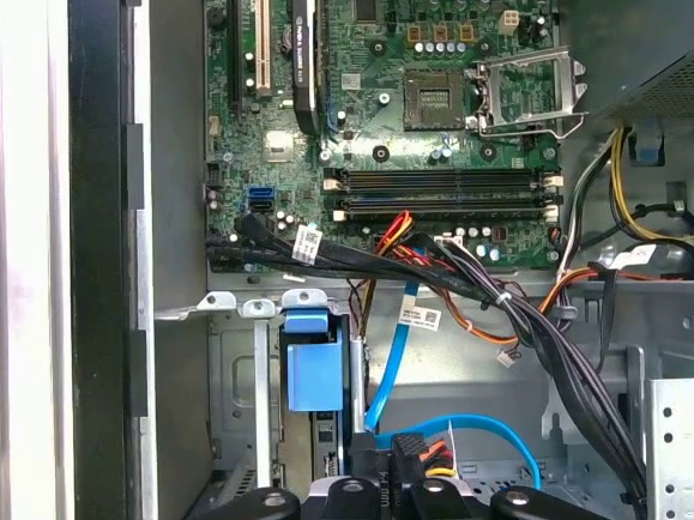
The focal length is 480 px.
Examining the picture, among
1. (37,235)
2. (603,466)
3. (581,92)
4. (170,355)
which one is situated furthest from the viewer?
(581,92)

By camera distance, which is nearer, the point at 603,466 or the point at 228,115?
the point at 603,466

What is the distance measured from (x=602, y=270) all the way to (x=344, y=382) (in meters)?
0.197

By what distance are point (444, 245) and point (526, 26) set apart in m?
0.169

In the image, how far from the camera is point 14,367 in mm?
163

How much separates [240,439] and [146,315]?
0.191 m

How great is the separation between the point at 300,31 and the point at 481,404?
27.1cm

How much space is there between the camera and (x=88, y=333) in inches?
6.62

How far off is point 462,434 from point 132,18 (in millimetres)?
314

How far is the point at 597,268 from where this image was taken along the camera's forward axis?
29.8 centimetres

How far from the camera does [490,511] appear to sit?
105mm

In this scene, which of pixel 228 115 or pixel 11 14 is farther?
pixel 228 115

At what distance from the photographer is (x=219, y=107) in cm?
33.1

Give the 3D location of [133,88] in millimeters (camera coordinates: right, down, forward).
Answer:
(-79, -64, 178)

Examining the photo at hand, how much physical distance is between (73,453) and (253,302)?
3.22 inches

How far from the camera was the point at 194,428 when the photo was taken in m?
0.288

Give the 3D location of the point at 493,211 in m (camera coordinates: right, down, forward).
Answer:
(0.094, -0.031, 0.307)

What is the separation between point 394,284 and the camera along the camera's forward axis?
0.335 meters

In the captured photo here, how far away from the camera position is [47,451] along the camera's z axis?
163mm

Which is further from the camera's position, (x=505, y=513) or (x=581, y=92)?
(x=581, y=92)

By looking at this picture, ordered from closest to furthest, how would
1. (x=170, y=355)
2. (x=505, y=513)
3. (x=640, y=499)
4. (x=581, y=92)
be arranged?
(x=505, y=513)
(x=640, y=499)
(x=170, y=355)
(x=581, y=92)

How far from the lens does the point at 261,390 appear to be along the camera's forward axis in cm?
18.7

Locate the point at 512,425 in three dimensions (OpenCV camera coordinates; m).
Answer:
(0.120, 0.120, 0.338)
